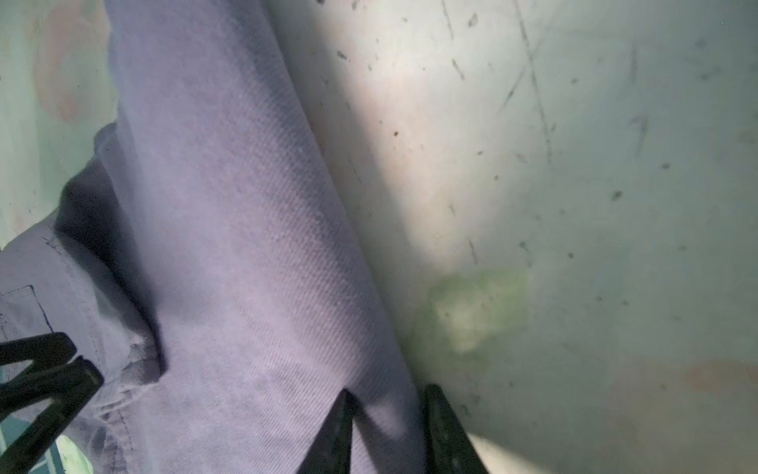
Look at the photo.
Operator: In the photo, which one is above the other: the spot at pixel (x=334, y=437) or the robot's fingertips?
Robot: the robot's fingertips
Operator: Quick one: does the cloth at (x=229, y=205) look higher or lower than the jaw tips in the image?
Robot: higher
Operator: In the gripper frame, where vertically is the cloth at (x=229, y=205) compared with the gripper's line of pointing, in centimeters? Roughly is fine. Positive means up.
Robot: +6
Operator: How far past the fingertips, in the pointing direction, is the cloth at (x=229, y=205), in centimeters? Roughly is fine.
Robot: 2
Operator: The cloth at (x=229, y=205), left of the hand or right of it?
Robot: left
